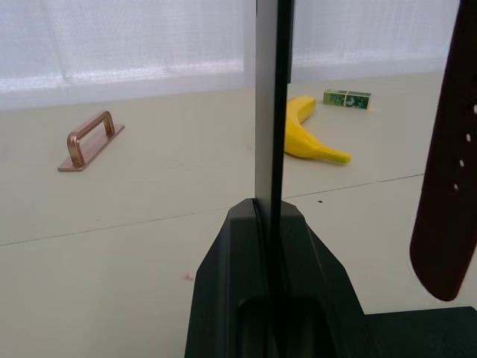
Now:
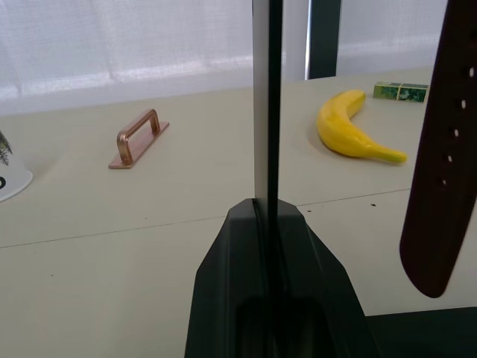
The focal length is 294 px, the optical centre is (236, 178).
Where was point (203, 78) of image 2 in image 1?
[161, 82]
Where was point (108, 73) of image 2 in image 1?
[60, 74]
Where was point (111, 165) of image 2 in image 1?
[60, 167]
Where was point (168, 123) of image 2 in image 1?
[123, 125]
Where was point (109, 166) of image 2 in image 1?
[59, 169]
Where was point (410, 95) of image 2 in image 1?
[355, 102]
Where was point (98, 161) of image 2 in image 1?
[47, 163]
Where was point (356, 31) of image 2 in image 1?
[309, 43]
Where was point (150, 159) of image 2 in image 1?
[103, 161]
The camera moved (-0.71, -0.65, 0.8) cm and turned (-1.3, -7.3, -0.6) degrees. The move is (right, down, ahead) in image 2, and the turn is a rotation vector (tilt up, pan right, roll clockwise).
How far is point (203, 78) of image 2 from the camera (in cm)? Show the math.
In image 1: (161, 82)
Lens distortion: small
With the camera's turn undone = (161, 82) rotated by (1.3, 7.3, 0.6) degrees = (200, 76)
Disparity in x = 200 - 203 = -3 px, too small to triangulate
Depth by eye ~ 69.7 cm
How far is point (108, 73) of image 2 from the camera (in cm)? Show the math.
In image 1: (60, 74)
Lens distortion: small
With the camera's turn undone = (60, 74) rotated by (1.3, 7.3, 0.6) degrees = (107, 72)
Disparity in x = 107 - 108 = -1 px, too small to triangulate
Depth by eye ~ 66.7 cm
